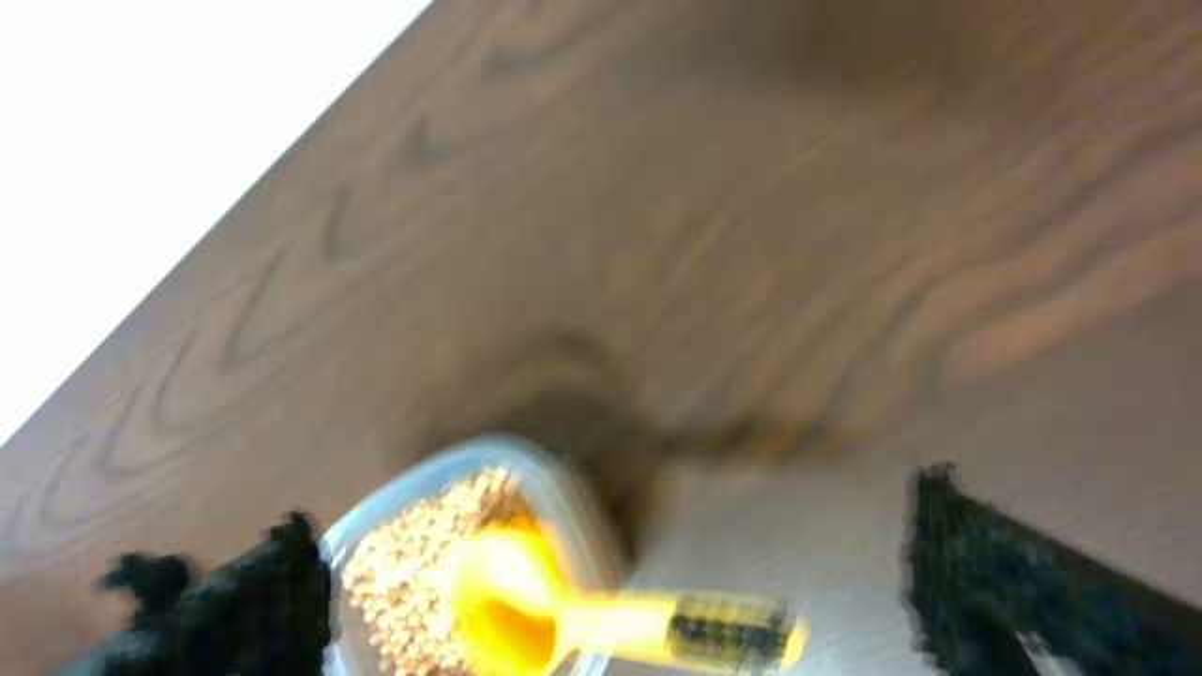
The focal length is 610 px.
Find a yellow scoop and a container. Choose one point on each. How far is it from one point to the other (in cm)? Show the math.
Yellow scoop: at (532, 620), depth: about 27.4 cm
Container: at (556, 496), depth: about 25.9 cm
Gap across the image: about 6.1 cm
Depth gap = 27.4 - 25.9 = 1.5 cm
Distance = sqrt(gap across the image^2 + depth gap^2) = sqrt(6.1^2 + 1.5^2) = 6.3 cm
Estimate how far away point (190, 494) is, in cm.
47.9
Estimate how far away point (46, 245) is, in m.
0.424
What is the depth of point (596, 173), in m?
0.337
